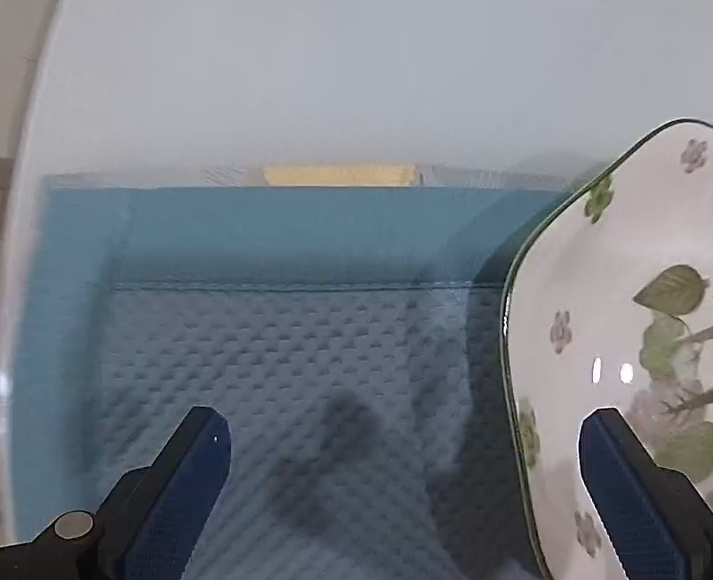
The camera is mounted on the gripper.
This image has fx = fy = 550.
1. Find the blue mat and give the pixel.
(273, 390)
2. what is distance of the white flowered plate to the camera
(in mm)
~172 mm
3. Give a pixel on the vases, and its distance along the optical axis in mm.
Can't see any vases
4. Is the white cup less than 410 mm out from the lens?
Not in frame
